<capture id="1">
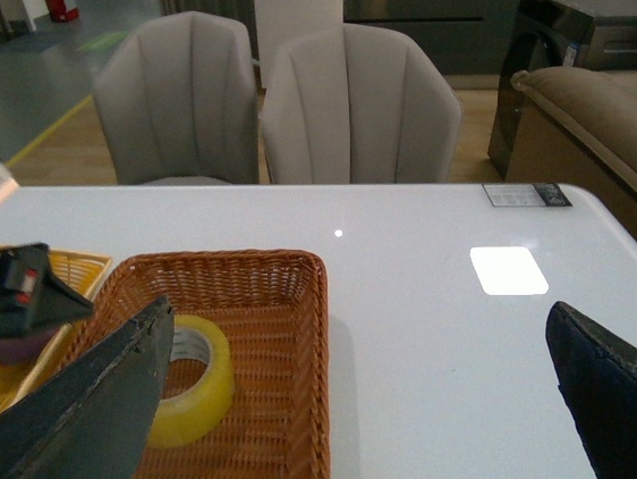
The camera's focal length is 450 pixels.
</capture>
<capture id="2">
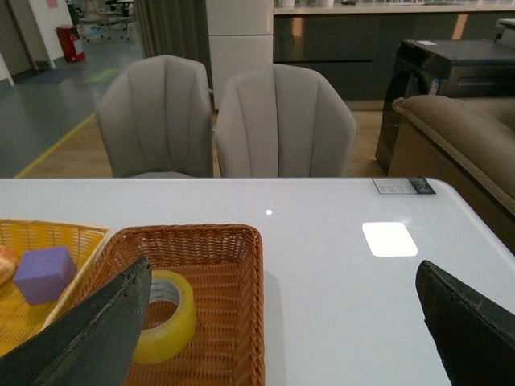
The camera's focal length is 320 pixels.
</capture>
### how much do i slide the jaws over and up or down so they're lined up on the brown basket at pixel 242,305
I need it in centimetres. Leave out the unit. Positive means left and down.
(3.1, 30.2)

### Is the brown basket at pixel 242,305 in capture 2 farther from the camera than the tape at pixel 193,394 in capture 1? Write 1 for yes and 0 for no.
1

